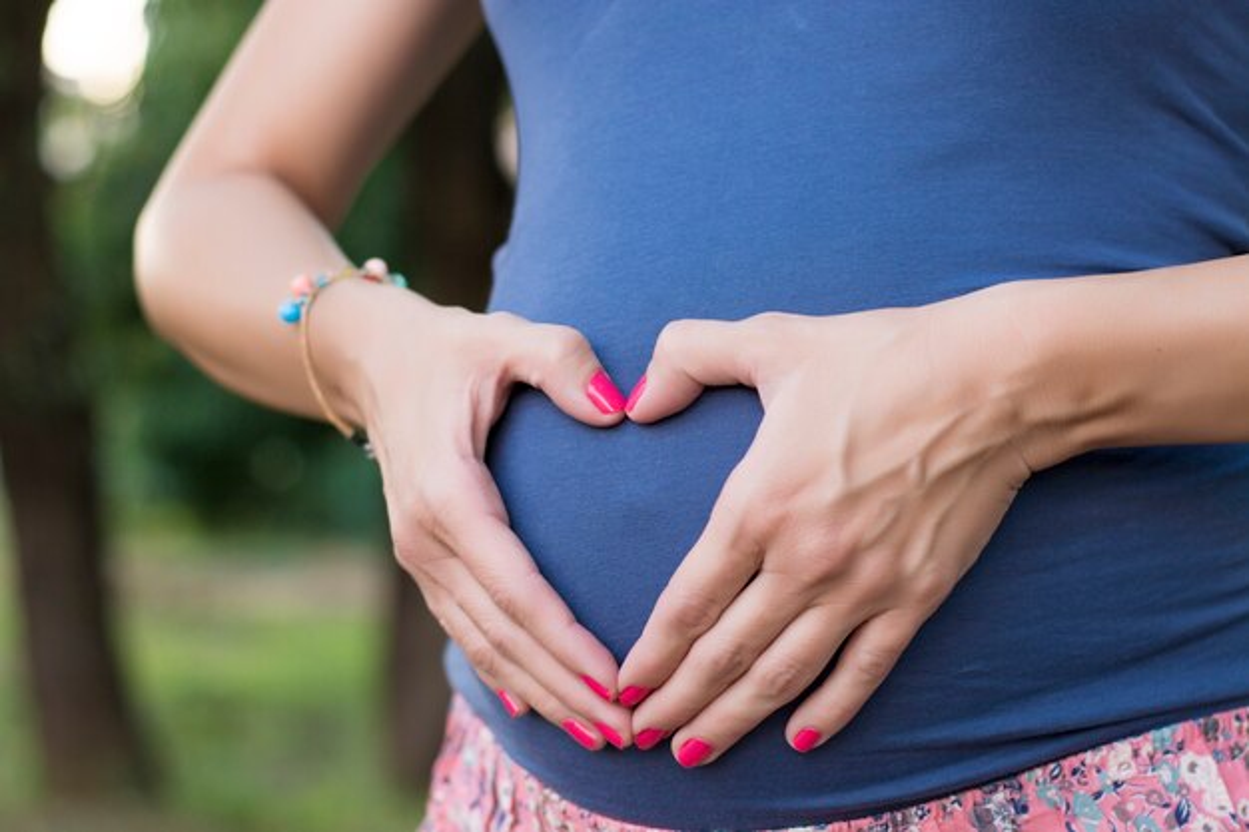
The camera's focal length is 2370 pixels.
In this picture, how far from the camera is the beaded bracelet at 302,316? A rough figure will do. 37 in
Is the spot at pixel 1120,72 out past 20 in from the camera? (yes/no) yes
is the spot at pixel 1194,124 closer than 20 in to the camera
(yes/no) no
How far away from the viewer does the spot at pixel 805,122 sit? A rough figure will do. 34 in
